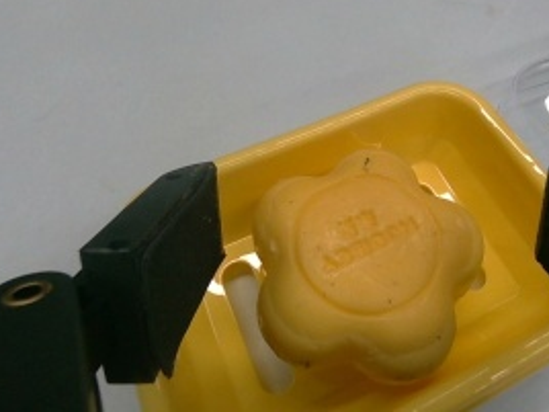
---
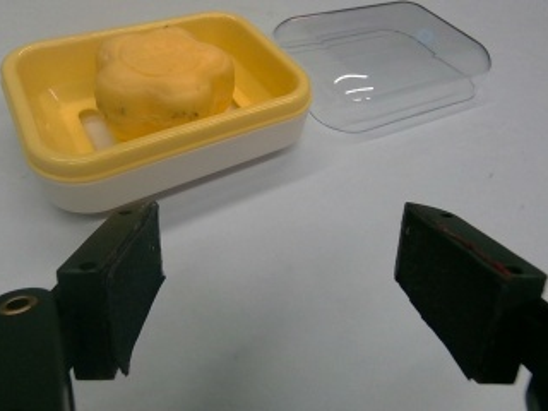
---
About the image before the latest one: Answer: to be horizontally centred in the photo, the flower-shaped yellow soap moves left.
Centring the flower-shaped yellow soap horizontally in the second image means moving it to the right.
